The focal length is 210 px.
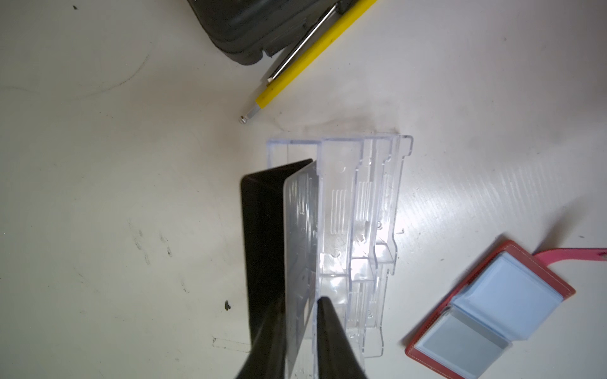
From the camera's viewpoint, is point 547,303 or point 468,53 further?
point 547,303

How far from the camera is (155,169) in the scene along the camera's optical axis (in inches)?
7.37

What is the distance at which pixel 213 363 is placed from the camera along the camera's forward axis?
247mm

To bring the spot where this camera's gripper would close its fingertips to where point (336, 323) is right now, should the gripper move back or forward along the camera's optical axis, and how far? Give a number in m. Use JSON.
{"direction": "back", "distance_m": 0.018}

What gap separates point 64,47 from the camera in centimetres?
16.2

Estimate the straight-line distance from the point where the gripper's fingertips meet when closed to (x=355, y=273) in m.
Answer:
0.138

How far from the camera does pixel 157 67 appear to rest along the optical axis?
0.166m

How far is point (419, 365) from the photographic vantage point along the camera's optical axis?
256mm

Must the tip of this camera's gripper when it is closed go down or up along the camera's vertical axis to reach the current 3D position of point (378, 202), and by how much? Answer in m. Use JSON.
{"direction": "up", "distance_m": 0.038}

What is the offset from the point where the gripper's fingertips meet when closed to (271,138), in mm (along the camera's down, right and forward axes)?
(-91, -27, 87)

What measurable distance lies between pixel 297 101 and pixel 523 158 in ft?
0.681

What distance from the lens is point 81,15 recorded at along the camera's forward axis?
6.16 inches

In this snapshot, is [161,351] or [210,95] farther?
[161,351]

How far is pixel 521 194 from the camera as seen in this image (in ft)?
0.651

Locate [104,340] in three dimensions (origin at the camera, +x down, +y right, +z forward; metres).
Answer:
(0.159, -0.222, 0.236)

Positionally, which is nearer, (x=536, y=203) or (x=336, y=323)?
(x=336, y=323)

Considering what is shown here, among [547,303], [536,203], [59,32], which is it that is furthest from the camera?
[547,303]

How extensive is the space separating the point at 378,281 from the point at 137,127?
263 millimetres

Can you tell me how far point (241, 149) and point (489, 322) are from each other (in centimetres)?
31.3

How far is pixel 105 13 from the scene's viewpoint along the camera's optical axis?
0.513 ft

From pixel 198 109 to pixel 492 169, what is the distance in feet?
0.862

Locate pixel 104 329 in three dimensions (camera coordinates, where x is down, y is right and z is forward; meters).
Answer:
(0.145, -0.218, 0.232)

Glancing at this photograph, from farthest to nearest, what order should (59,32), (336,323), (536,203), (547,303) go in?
1. (547,303)
2. (536,203)
3. (59,32)
4. (336,323)

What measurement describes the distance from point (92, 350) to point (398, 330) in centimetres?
34.8

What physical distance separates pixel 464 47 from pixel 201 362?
39.1 cm

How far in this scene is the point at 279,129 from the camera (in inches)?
7.09

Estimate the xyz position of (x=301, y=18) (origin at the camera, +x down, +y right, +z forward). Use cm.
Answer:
(-9.7, -0.1, 12.9)
